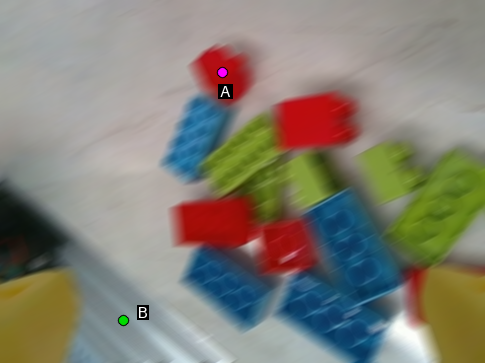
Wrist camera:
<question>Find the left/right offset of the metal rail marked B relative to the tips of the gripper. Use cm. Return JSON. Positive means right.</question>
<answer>{"right_cm": -11}</answer>
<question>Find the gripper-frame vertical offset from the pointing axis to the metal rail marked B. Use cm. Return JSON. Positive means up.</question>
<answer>{"up_cm": -24}</answer>
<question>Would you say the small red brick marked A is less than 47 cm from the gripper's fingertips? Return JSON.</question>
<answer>{"answer": true}</answer>
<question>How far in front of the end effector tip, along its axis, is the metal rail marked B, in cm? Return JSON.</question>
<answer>{"answer_cm": 19}</answer>
